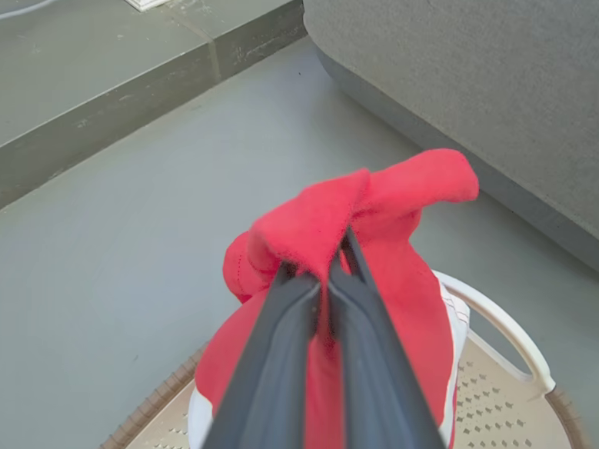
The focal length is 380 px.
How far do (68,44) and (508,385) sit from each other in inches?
24.54

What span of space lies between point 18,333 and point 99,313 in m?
0.078

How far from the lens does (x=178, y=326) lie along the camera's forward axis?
0.382 metres

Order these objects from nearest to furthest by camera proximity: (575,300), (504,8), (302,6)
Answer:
(504,8), (575,300), (302,6)

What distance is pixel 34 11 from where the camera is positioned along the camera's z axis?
52.5 cm

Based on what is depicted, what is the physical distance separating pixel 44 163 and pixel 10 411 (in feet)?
0.880

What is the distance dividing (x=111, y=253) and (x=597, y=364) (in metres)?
0.537

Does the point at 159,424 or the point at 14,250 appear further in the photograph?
the point at 14,250

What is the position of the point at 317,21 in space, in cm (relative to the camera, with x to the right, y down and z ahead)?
(2.1, -23.9, 42.3)

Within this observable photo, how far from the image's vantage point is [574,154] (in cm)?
29.5

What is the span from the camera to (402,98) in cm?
39.7

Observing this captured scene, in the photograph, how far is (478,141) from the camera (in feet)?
1.175

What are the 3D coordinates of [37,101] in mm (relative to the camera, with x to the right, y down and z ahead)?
(-309, -145, 432)

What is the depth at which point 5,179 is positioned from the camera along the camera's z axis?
0.423 metres

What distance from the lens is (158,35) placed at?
1.646 feet

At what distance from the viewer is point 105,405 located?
0.345 meters

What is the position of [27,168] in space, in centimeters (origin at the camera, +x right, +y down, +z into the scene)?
(-31.8, -6.5, 43.3)

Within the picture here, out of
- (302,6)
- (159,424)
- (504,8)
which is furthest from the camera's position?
(302,6)

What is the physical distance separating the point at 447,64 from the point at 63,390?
18.26 inches

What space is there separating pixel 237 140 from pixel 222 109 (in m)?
0.063

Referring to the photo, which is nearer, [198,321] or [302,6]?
[198,321]

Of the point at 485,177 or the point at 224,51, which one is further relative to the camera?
the point at 224,51

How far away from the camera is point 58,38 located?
1.619 feet
